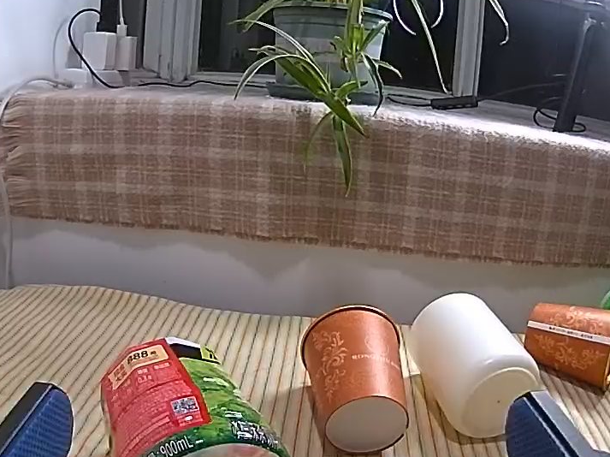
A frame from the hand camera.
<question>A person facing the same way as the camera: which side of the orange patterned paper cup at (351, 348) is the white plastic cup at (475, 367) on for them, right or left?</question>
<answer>Right</answer>
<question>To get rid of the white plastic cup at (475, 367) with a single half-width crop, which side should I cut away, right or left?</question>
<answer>Right</answer>
